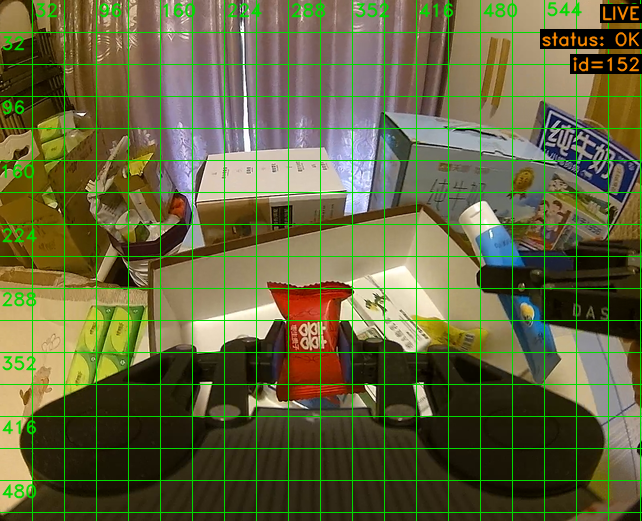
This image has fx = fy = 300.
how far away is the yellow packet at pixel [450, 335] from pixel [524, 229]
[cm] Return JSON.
{"result_cm": 27.1}

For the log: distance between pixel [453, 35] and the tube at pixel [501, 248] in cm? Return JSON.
{"result_cm": 120.4}

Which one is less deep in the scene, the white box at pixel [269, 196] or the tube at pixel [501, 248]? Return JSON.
{"result": "tube"}

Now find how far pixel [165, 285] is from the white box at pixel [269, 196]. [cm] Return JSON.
{"result_cm": 15.8}

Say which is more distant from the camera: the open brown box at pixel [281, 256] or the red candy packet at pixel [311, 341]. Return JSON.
{"result": "open brown box"}

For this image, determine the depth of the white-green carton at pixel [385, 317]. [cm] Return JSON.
{"result_cm": 34.2}

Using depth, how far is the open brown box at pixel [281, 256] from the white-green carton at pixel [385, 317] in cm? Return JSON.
{"result_cm": 14.2}

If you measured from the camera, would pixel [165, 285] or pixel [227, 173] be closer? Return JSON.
{"result": "pixel [165, 285]"}

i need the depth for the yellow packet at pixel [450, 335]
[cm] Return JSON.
{"result_cm": 33.2}

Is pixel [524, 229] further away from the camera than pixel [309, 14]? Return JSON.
{"result": false}

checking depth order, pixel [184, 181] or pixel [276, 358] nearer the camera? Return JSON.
{"result": "pixel [276, 358]"}

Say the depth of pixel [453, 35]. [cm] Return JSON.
{"result_cm": 87.1}

